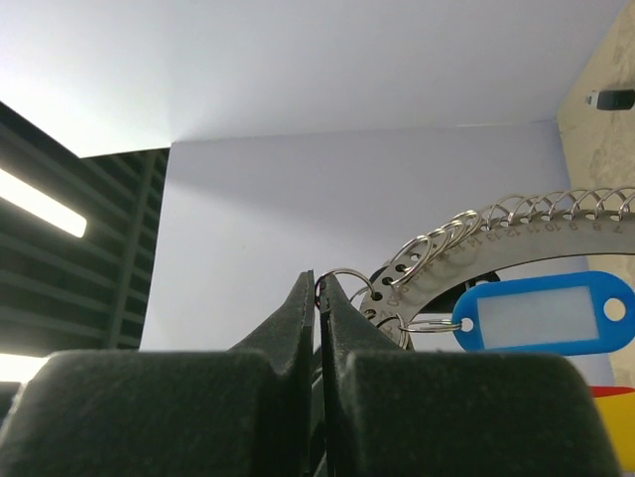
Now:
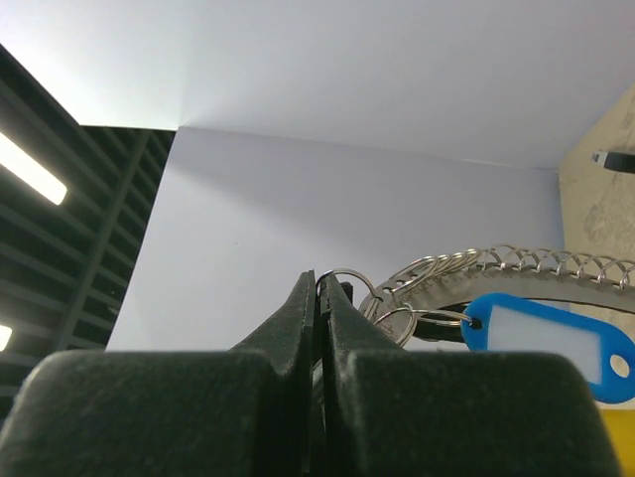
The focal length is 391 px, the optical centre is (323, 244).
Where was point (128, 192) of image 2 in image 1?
[144, 214]
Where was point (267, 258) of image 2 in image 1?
[275, 257]
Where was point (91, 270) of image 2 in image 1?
[123, 294]
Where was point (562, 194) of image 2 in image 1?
[563, 144]
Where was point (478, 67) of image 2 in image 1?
[452, 29]
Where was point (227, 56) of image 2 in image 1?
[202, 65]
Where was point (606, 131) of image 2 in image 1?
[598, 70]
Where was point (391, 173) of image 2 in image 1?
[385, 152]
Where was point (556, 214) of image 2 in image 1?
[561, 165]
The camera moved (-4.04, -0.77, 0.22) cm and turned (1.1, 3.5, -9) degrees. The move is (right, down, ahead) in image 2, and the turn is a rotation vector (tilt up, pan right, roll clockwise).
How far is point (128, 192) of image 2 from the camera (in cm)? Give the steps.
Match in image 1: (144, 214)
Lens distortion: small
With the camera's turn undone = (144, 214) rotated by (-1.1, -3.5, 9) degrees = (121, 190)
Parallax in x = 121 - 128 = -7 px, too small to triangulate
Depth ~ 249.4 cm
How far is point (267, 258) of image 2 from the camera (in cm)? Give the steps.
Match in image 1: (275, 257)
Lens distortion: small
With the camera's turn undone = (275, 257) rotated by (-1.1, -3.5, 9) degrees = (249, 255)
Parallax in x = 249 - 267 = -18 px
Pixels from centre = 249 - 323 = -74 px
Depth = (focal length * move right - pixels from centre * move ahead) / parallax = (391 * (-4.04) - (-74) * 0.22) / (-18) = (-1579.64 - (-16.28)) / (-18) = -1563.36 / (-18) = 86.9 cm
